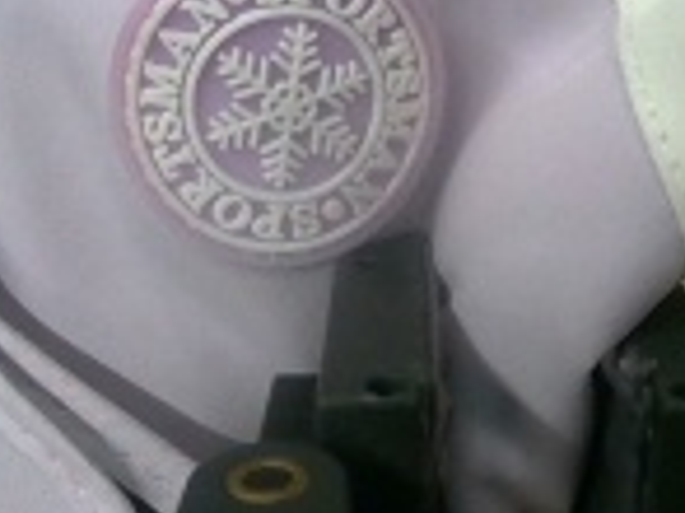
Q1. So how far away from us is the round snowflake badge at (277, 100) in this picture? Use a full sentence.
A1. The camera is separated from the round snowflake badge at (277, 100) by 89 mm.

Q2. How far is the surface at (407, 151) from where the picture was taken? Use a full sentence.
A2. Relative to the camera, the surface at (407, 151) sits at a depth of 92 mm.

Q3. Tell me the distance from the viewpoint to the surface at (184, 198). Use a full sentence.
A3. The scene depth at the surface at (184, 198) is 92 mm.

